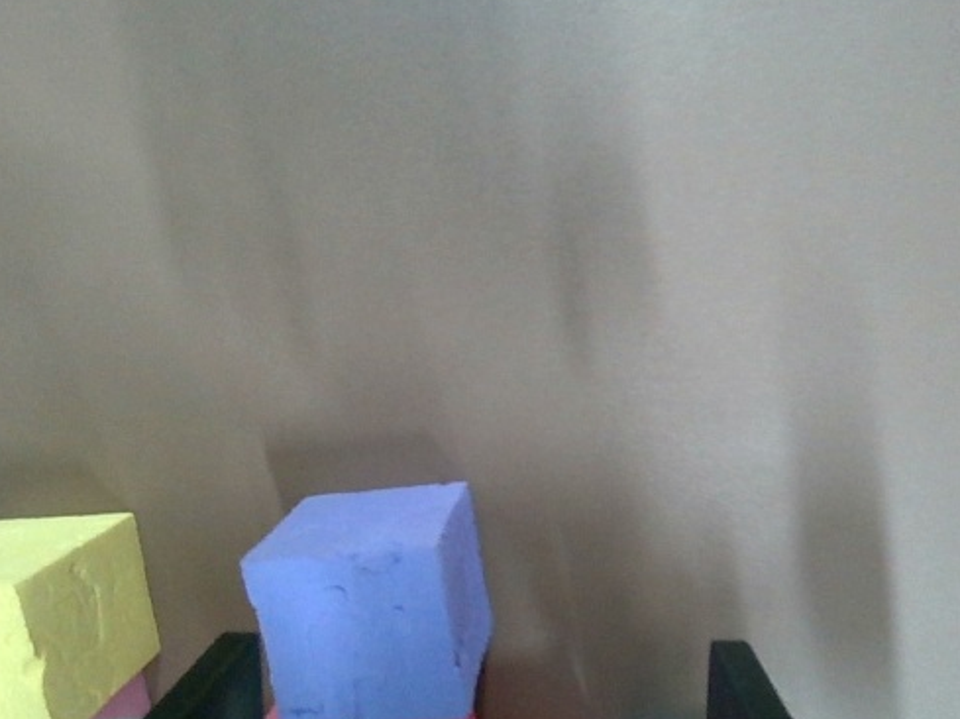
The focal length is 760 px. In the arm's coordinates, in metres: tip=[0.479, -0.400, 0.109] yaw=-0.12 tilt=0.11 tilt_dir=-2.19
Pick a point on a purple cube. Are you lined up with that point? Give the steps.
Purple cube: at (372, 606)
Going straight down, the gripper lands at: (523, 501)
Gap right in the image ≈ -0.042 m
Gap up in the image ≈ -0.013 m
Image right, in the arm's axes = (cos(yaw), sin(yaw)) = (cos(-0.12), sin(-0.12)) = (0.993, -0.120)
Image up, in the arm's axes = (-sin(yaw), cos(yaw)) = (0.120, 0.993)
Move = gap right * image right + gap up * image up = -0.042 * (0.993, -0.120) + (-0.013) * (0.120, 0.993) = (-0.043, -0.008) m
Target = tip + move = (0.479, -0.400) + (-0.043, -0.008) = (0.436, -0.408) m
Length of the move = sqrt((-0.043)^2 + (-0.008)^2) = 0.044 m
Lined up (within 0.02 m)? 0.044 >= 0.02, so no
